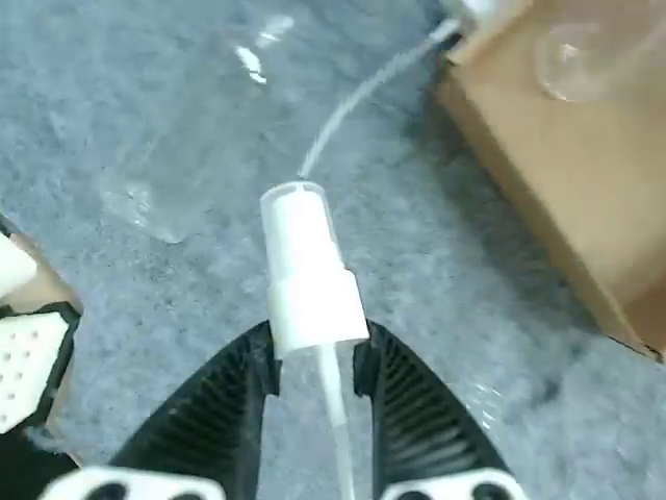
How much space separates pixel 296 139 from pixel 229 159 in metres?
0.034

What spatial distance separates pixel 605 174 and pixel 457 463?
0.199 m

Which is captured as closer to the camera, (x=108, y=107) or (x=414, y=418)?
(x=414, y=418)

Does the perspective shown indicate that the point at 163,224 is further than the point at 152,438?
Yes

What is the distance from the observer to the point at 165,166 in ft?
0.740

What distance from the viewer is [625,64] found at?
22.8 centimetres

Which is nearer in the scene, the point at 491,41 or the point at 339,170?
the point at 491,41

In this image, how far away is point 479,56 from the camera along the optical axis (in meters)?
0.205

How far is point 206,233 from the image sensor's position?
8.98 inches

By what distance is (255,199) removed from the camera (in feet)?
0.748

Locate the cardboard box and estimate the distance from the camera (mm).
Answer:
(562, 188), 230 mm

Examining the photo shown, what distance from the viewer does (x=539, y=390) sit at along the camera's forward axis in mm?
239

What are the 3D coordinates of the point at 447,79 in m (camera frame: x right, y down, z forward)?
(0.043, -0.071, 0.196)

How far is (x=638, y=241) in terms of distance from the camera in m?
0.234

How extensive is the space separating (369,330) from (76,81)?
0.196m

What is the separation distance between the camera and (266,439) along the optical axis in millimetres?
236

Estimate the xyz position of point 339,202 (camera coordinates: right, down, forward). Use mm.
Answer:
(-3, -24, 230)

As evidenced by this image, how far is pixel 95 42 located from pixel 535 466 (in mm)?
300
